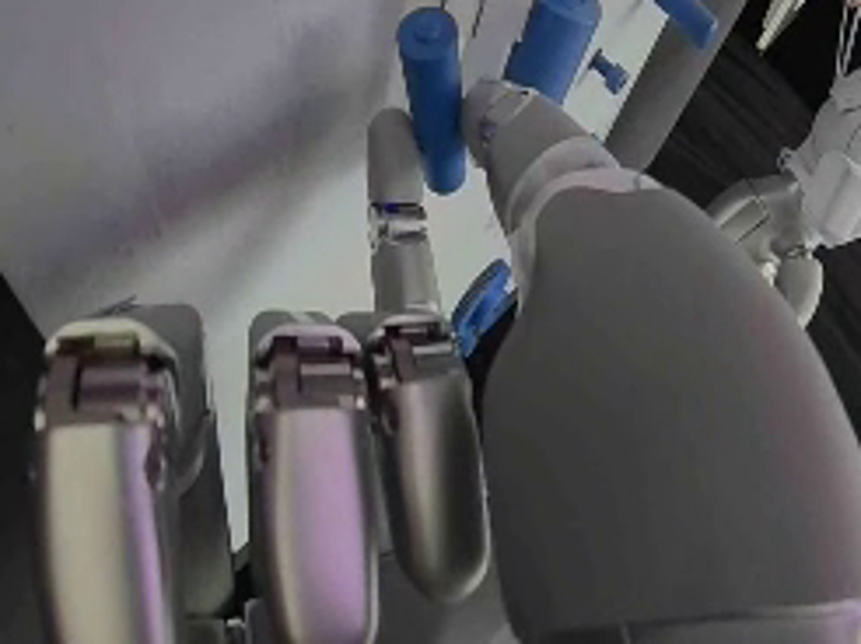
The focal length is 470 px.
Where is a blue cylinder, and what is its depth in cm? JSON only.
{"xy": [565, 19], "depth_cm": 14.2}
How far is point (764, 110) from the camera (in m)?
1.772
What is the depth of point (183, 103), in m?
0.090
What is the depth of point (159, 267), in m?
0.110
